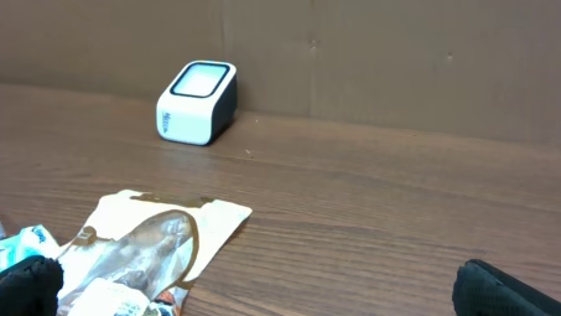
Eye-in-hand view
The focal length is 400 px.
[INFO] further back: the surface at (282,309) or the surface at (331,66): the surface at (331,66)
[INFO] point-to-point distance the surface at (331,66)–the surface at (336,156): 16cm
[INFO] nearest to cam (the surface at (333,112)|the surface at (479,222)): the surface at (479,222)
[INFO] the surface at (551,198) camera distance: 45cm
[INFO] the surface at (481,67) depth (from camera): 55cm
